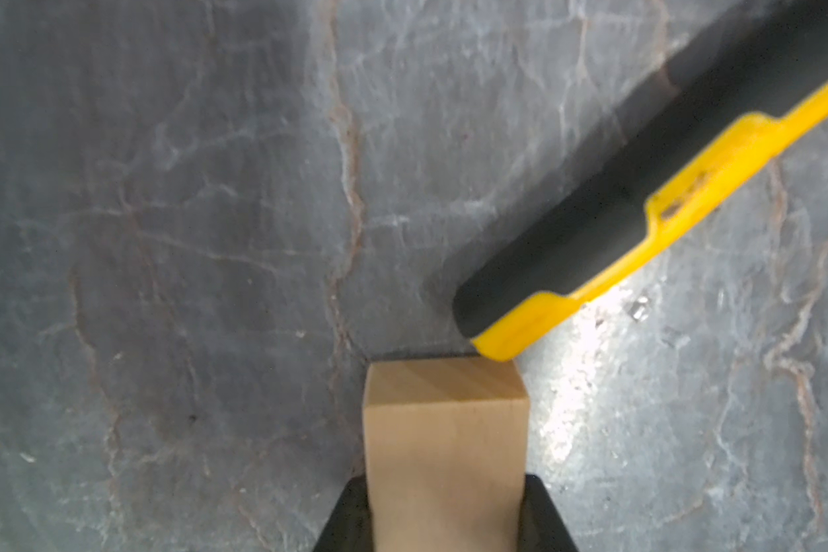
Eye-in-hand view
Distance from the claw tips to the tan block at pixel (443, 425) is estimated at 2.8 cm.
